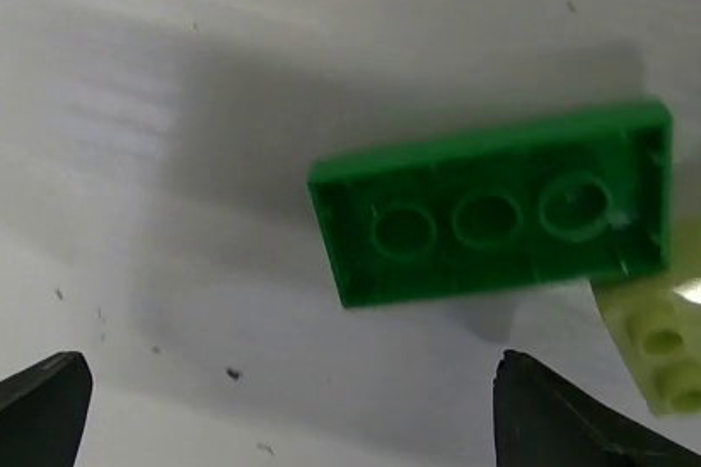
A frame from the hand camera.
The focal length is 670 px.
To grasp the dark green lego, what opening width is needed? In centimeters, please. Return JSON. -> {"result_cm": 3.2}
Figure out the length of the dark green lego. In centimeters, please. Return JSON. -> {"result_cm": 6.3}
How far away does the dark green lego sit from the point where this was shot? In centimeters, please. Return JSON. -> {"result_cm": 12.6}
